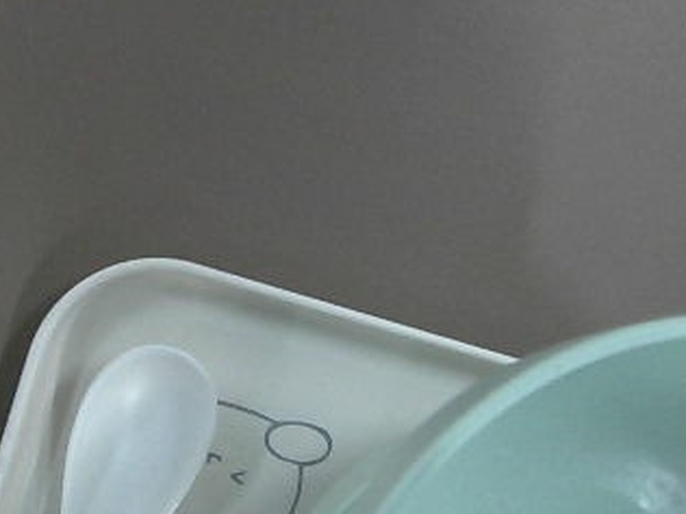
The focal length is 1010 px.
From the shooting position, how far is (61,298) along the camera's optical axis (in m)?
0.258

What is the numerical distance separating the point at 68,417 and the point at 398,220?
0.107 m

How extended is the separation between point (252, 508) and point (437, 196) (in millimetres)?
103

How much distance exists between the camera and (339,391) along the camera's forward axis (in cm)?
28.9

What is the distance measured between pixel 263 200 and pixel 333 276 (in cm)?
2.9

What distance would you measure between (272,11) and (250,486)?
133mm

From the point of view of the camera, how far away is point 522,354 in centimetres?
30.4

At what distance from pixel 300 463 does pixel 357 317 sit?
4.6 centimetres

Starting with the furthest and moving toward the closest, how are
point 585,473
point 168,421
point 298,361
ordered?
point 298,361 > point 168,421 > point 585,473

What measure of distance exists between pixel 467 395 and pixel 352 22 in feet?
0.420

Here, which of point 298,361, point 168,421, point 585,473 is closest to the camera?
point 585,473

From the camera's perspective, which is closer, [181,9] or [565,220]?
[181,9]

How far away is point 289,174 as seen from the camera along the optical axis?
281 mm

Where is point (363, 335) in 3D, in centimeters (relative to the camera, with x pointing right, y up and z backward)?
(0.6, -2.2, -28.6)

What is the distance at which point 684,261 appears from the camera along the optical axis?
12.29 inches

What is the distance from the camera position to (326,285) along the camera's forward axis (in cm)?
28.7

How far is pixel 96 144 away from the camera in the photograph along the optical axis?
0.268m

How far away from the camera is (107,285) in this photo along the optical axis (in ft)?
0.860

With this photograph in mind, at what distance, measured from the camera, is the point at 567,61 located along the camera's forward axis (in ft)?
0.975

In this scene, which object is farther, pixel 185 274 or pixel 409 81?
pixel 409 81

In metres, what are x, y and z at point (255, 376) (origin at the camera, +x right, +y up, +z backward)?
(-0.025, -0.033, -0.283)

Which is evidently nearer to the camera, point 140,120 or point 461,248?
point 140,120

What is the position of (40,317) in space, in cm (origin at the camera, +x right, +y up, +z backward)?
(-8.2, -1.7, -26.9)
